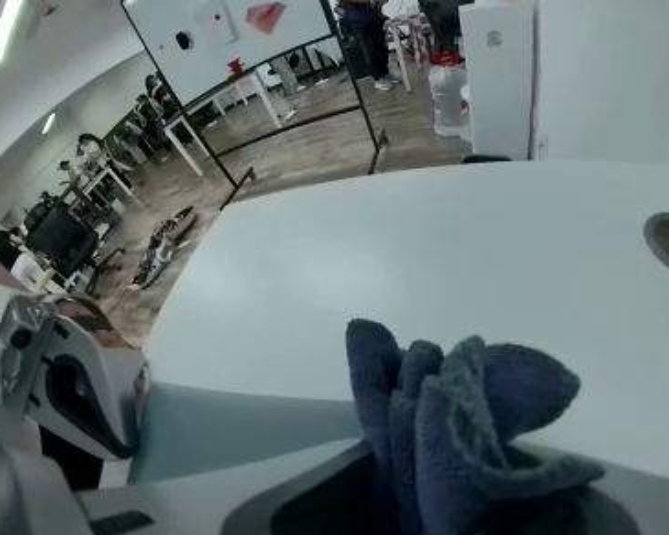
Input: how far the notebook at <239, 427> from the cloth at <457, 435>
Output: 14.5 centimeters
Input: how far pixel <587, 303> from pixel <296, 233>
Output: 24.7 centimeters
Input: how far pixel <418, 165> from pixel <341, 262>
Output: 154.1 centimeters
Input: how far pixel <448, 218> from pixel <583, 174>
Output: 13.0 centimeters
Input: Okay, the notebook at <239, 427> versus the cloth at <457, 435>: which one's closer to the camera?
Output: the cloth
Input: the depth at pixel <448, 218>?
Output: 20.1 centimeters
